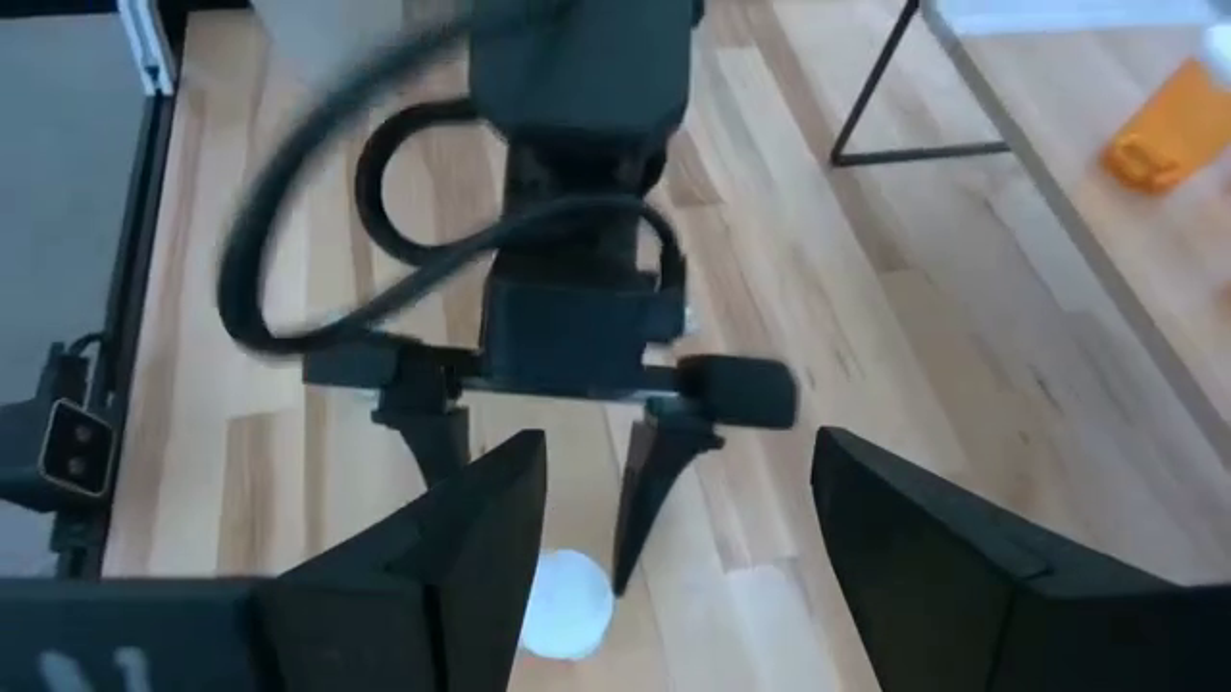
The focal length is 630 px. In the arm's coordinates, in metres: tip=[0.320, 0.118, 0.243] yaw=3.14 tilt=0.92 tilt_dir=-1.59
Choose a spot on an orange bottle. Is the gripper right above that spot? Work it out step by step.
Orange bottle: pixel (1174, 141)
Where the gripper would land: (633, 642)
Offset right in the image ≈ 0.253 m
Offset up in the image ≈ 0.198 m
Image right, in the arm's axes = (cos(yaw), sin(yaw)) = (cos(3.14), sin(3.14)) = (-1.000, 0.002)
Image up, in the arm's axes = (-sin(yaw), cos(yaw)) = (-0.002, -1.000)
Move = offset right * image right + offset up * image up = 0.253 * (-1.000, 0.002) + 0.198 * (-0.002, -1.000) = (-0.253, -0.197) m
Goal = tip + move = (0.320, 0.118) + (-0.253, -0.197) = (0.067, -0.079) m
Distance to move = sqrt((-0.253)^2 + (-0.197)^2) = 0.321 m
Lined up (within 0.02 m)? 0.321 >= 0.02, so no
